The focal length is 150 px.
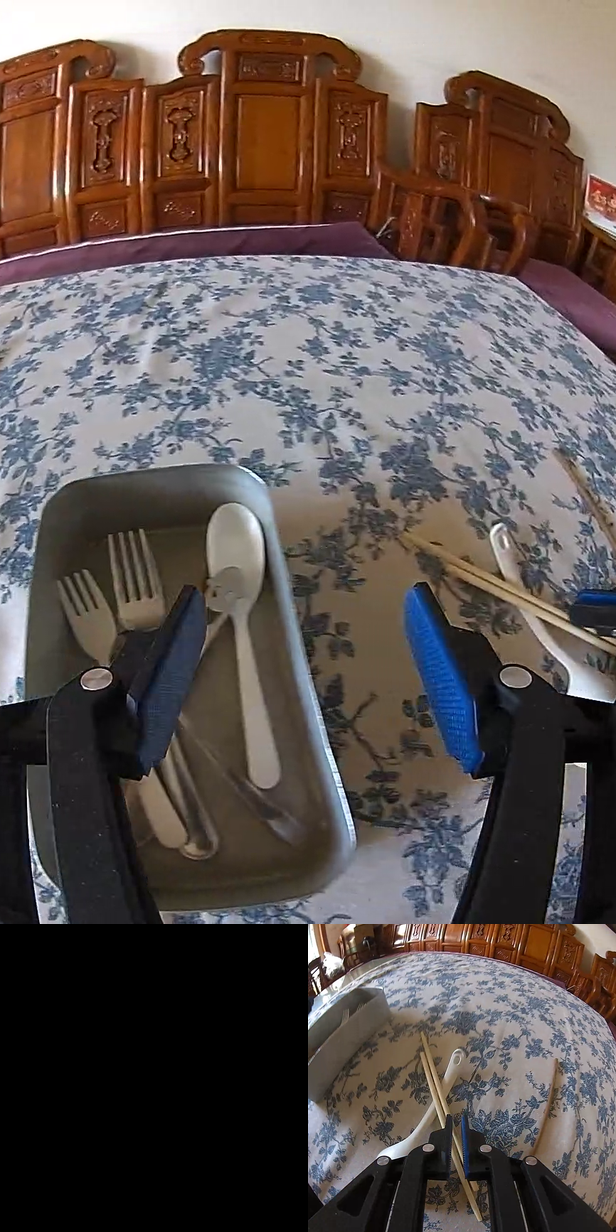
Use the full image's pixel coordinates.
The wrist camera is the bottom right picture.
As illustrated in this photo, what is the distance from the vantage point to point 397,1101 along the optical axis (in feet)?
0.476

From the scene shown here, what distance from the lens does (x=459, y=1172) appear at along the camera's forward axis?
4.36 inches

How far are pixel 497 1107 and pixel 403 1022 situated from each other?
0.190 metres

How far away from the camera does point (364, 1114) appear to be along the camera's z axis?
0.438ft

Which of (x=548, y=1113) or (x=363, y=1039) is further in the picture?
(x=363, y=1039)

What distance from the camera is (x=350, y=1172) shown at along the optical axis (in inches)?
3.83

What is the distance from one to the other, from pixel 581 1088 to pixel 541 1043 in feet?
0.307

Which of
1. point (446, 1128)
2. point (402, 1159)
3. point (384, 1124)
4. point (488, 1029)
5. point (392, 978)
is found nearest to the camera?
point (402, 1159)

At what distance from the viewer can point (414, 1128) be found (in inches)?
5.20

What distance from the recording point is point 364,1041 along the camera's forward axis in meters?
0.186

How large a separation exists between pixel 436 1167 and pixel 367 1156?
10.2 cm

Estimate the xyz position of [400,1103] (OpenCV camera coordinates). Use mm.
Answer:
(-66, 27, 144)

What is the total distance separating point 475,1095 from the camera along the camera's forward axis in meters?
0.154

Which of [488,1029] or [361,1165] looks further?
[488,1029]

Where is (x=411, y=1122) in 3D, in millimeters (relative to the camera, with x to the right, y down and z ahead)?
(-50, 45, 135)

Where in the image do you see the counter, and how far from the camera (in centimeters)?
[540, 1002], 27.8 centimeters

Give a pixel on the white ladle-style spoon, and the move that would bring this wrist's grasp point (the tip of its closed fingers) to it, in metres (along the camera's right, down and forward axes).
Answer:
(443, 1085), offset (-0.016, -0.034, 0.028)

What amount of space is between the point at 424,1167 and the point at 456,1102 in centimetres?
9.1

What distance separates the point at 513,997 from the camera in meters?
0.272
